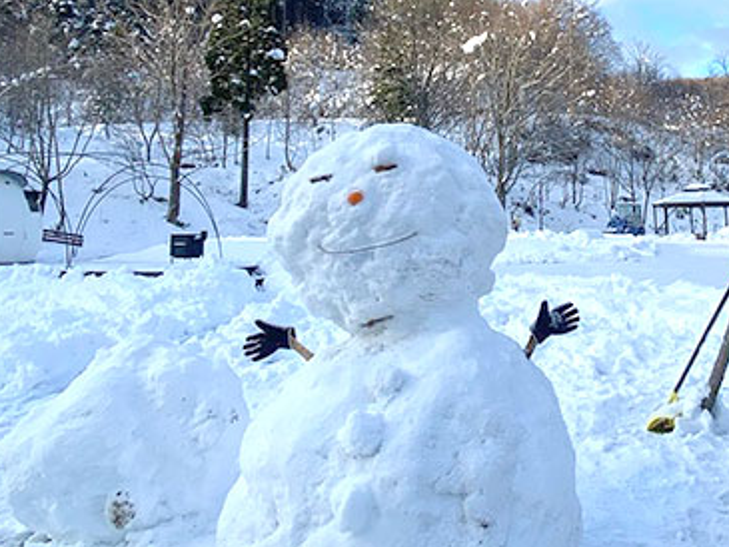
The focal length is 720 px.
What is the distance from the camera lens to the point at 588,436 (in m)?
4.63

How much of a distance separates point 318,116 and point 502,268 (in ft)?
85.0

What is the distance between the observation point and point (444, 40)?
27.1 m

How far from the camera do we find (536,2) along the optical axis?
91.2 ft

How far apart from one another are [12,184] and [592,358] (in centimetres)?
1490

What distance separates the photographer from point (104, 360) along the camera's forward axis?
3881 mm

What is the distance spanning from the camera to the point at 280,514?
213cm

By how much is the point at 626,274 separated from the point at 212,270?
665 cm

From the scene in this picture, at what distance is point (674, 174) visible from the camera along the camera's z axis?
143 feet

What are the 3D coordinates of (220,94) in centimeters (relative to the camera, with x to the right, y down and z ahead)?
(-577, -722, 2928)

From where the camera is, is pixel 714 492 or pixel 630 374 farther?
pixel 630 374

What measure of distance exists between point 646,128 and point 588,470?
145 feet

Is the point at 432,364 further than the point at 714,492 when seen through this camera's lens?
No

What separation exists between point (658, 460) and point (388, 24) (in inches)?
1065

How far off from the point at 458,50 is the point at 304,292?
1038 inches

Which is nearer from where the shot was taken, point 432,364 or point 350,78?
point 432,364

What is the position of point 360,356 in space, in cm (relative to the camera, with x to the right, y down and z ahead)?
(-1, 26, 230)

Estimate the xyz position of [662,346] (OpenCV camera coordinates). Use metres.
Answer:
(2.88, 0.70, 6.81)

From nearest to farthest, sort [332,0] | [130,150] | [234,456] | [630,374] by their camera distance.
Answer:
[234,456] < [630,374] < [130,150] < [332,0]

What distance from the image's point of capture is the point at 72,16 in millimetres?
36424

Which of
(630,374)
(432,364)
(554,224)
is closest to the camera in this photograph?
(432,364)

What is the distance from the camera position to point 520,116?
25.9 m

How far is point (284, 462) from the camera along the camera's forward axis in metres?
2.13
